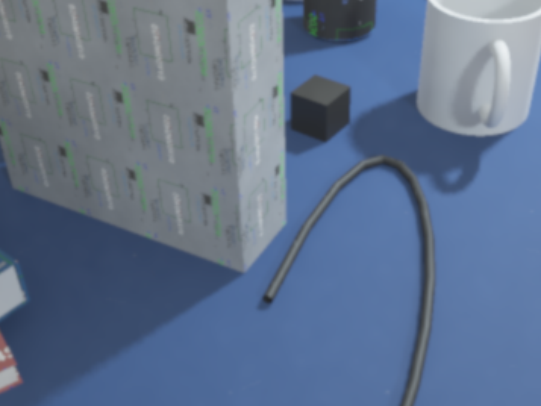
Estimate depth: the spot at (x=223, y=399). Give it in millimeters. Number only.
429
Is the spot at (x=165, y=171) in front of the mug near (x=479, y=49), as seen from the camera?
Yes.
Check whether the distance from the camera to the cube near (x=320, y=108) is below 1000 mm.
Yes.
Guess how far the spot at (x=297, y=156) is from the lens. Give it in millimeters. Number only.
601
how far away is the spot at (x=155, y=226) from the camera in this shot
Give it in millimeters. Number only.
522
